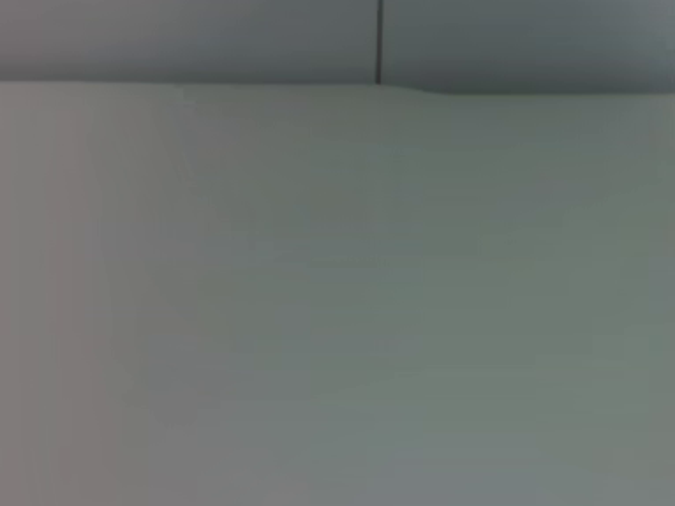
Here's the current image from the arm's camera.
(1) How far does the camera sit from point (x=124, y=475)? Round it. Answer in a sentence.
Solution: Seen from the camera, point (x=124, y=475) lies at a depth of 0.40 metres.
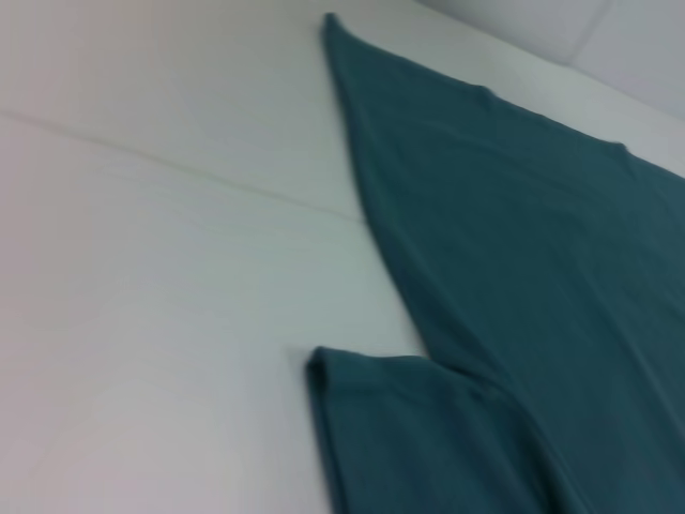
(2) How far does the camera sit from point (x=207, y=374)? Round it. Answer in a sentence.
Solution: Seen from the camera, point (x=207, y=374) lies at a depth of 0.25 metres.
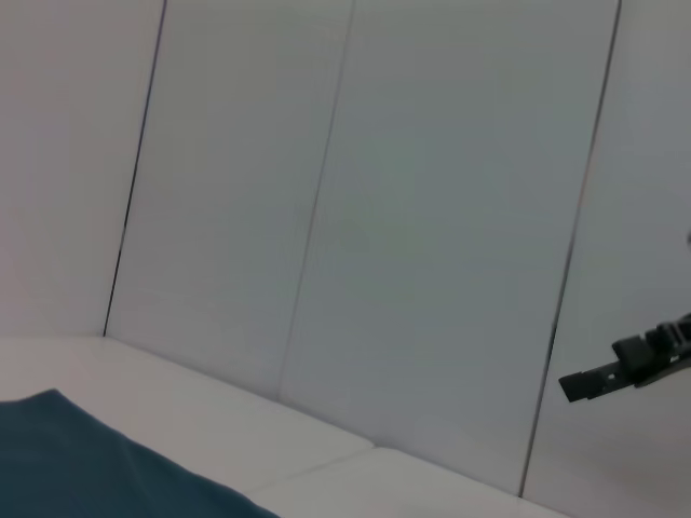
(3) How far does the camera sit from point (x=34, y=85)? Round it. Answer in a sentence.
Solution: Seen from the camera, point (x=34, y=85) lies at a depth of 1.01 metres.
